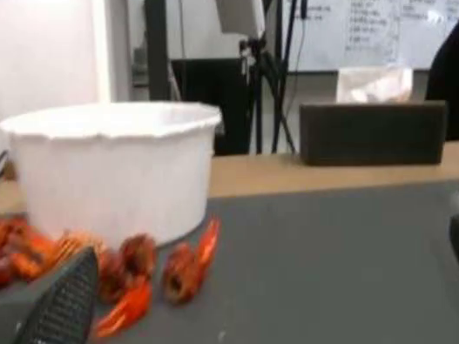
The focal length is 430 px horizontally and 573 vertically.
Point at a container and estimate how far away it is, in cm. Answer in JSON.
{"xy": [112, 171], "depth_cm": 36.5}
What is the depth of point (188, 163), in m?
0.403
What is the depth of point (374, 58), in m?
2.593
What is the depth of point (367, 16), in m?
2.525
